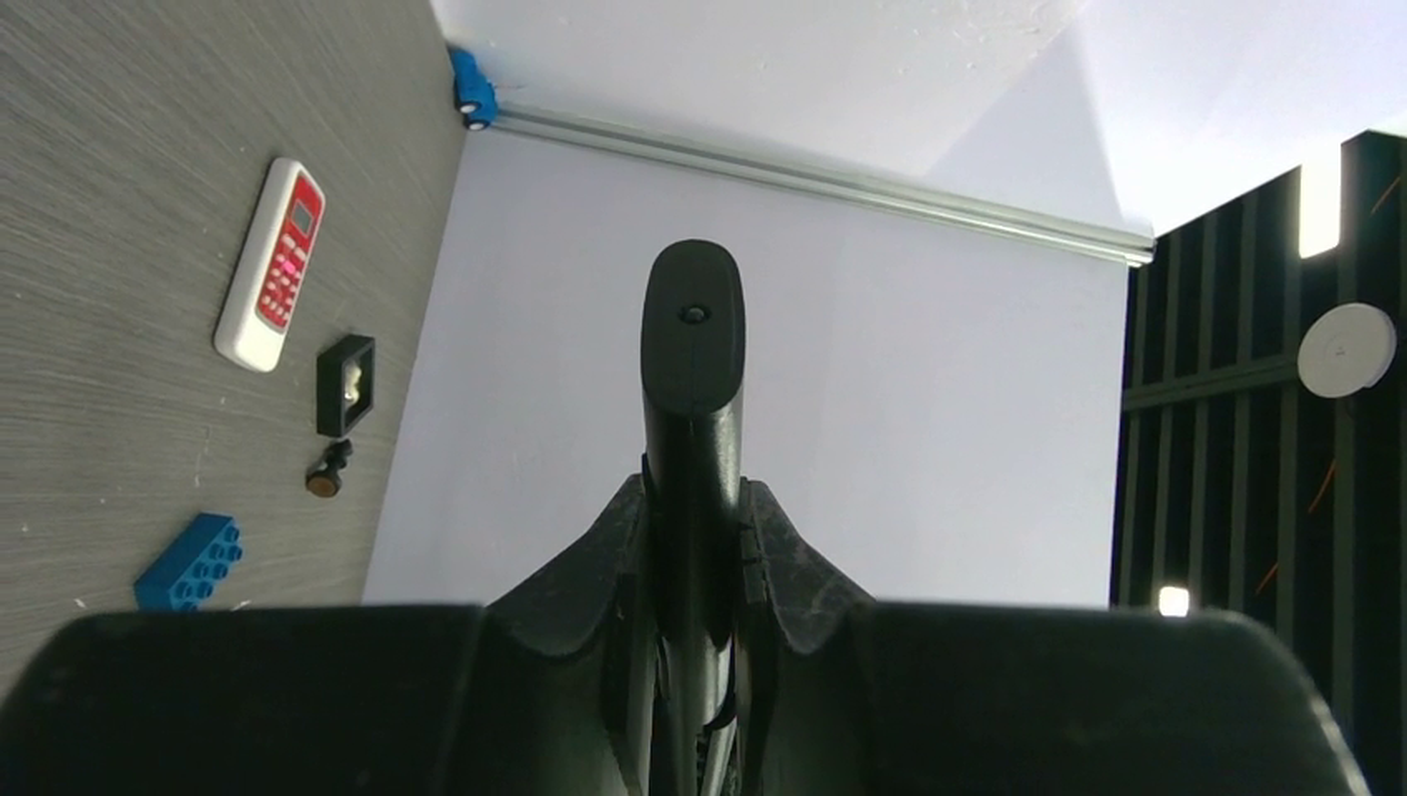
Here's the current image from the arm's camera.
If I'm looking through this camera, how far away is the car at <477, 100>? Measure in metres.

0.814m

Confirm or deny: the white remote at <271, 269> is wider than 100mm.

no

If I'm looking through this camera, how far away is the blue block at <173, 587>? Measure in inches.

15.5in

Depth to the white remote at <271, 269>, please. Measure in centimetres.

44.5cm

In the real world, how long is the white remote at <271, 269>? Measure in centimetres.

13.5cm

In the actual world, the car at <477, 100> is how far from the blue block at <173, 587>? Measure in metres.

0.614m

